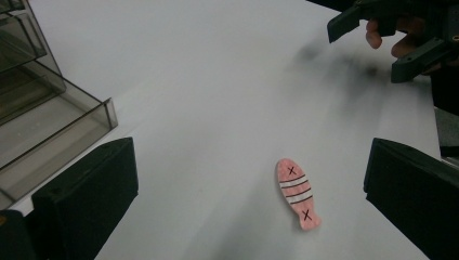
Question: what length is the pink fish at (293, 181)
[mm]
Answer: 56mm.

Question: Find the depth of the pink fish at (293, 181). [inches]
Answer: 7.0in.

